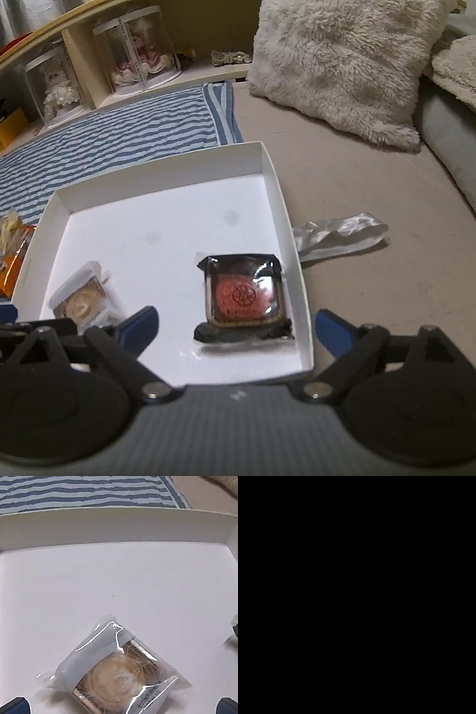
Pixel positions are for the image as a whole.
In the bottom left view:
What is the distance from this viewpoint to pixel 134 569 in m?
0.329

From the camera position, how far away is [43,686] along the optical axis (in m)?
0.230

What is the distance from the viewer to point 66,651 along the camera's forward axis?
253 millimetres

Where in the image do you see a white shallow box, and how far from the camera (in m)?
(108, 525), 0.333 m

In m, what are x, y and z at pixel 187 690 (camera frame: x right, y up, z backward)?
(0.064, -0.088, -0.246)

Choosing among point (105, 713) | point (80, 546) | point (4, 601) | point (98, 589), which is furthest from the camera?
point (80, 546)

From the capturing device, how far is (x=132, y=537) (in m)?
0.353

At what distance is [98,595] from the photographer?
0.975ft

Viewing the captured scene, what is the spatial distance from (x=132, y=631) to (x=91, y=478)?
0.894ft

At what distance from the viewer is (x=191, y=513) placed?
0.348 meters

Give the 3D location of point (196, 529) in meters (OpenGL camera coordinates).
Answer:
(0.103, 0.091, -0.367)

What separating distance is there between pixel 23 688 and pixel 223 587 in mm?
259

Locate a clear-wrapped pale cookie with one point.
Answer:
(116, 680)

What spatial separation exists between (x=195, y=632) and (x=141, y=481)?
0.897 ft

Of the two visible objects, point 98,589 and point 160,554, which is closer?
point 98,589

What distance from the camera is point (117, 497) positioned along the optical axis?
402 millimetres

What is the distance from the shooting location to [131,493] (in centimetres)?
41.7

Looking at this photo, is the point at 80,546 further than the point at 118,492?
No

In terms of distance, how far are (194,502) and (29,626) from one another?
0.355 meters
